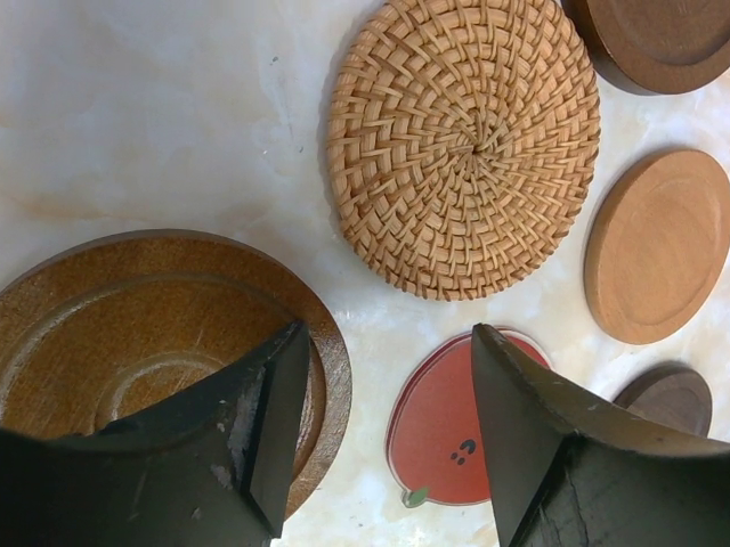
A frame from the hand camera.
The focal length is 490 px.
deeper of the spot at pixel (381, 225) and the spot at pixel (297, 400): The spot at pixel (381, 225).
the spot at pixel (192, 236) camera distance: 0.136 meters.
camera-to-spot at pixel (497, 400) distance: 0.110 meters.
nearer the camera, the spot at pixel (91, 116) or the spot at pixel (452, 304): The spot at pixel (91, 116).
